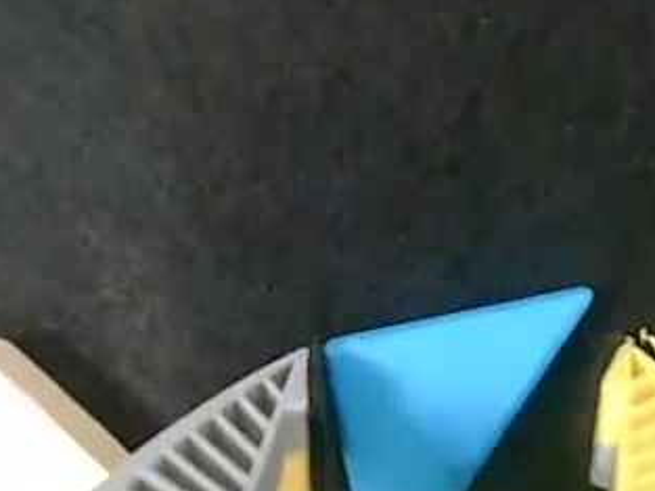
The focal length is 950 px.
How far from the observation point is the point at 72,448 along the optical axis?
0.401ft

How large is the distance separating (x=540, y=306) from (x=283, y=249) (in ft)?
0.111

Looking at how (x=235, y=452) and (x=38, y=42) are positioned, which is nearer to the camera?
(x=235, y=452)

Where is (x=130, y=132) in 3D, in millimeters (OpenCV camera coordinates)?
(-26, -15, 126)

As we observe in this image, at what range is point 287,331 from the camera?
12.5 centimetres

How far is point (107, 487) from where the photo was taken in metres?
0.098

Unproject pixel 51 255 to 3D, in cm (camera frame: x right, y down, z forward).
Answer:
(-3.6, 0.1, 12.7)

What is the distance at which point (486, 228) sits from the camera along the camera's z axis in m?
0.122

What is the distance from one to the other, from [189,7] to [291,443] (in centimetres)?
5.7

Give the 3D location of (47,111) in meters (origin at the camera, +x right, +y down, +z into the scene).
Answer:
(-0.037, -0.018, 0.126)

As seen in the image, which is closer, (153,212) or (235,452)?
(235,452)

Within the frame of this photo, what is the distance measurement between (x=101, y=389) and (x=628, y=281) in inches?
2.77

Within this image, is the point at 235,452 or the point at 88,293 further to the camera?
the point at 88,293

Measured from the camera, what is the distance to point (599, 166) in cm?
12.0

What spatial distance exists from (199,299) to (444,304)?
32 mm

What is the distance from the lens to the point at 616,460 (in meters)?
0.103

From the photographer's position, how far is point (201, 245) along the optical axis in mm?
125

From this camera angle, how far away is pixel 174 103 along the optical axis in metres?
0.125

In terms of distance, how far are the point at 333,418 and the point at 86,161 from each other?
4.6 centimetres

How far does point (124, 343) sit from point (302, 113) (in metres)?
0.038

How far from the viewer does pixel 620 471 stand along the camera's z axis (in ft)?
0.324
